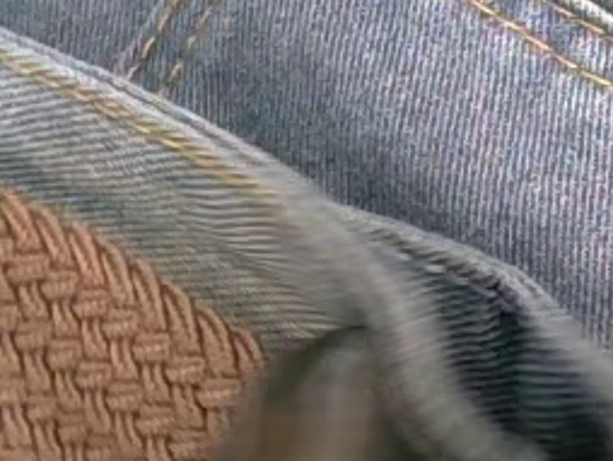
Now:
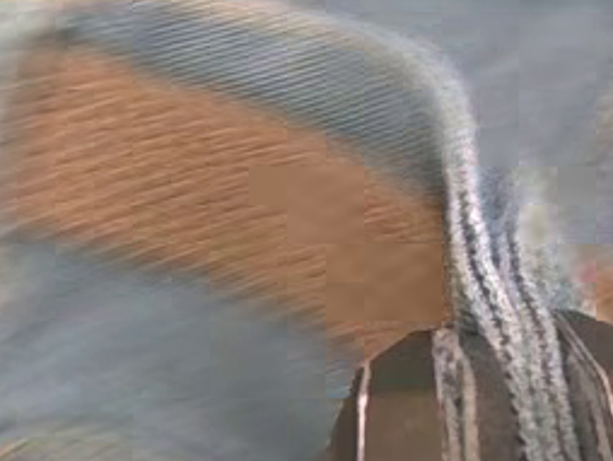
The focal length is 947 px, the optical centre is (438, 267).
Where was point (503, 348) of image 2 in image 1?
moved
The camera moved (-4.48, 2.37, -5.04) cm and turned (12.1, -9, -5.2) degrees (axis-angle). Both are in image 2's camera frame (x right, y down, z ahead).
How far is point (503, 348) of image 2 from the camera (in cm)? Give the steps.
Match in image 1: it moved, so can't triangulate
Depth ≈ 8.1 cm
